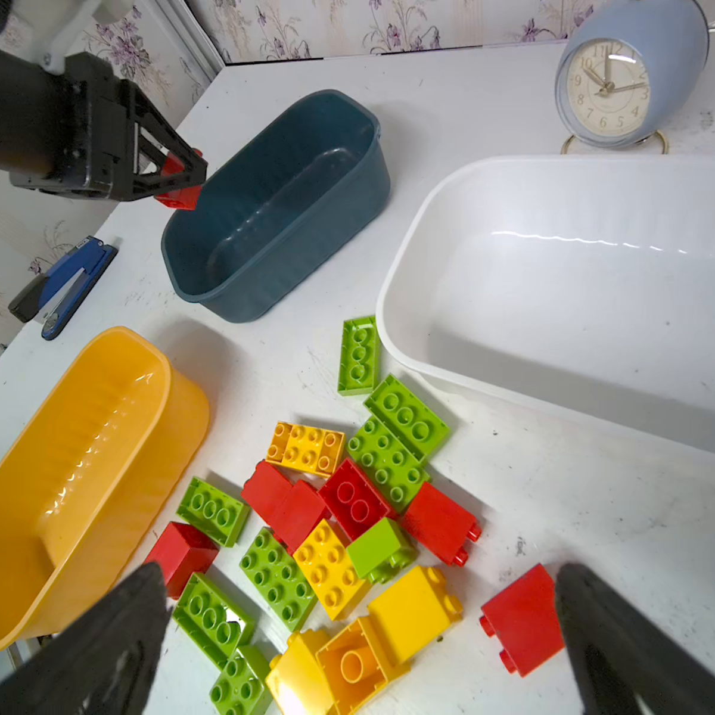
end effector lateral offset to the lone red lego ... Right 8 cm.
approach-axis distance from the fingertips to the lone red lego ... 6 cm.
